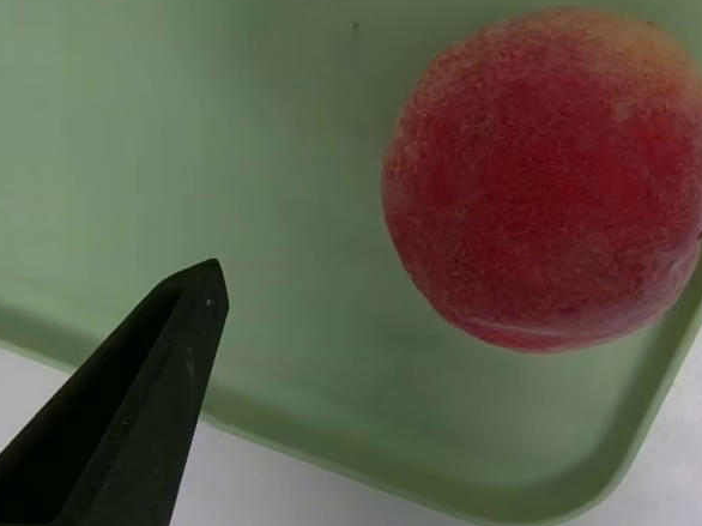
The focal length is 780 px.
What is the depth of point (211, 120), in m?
0.205
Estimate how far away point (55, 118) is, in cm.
21.0
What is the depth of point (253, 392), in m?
0.230
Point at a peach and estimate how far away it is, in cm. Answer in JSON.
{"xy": [557, 175], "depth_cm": 13.2}
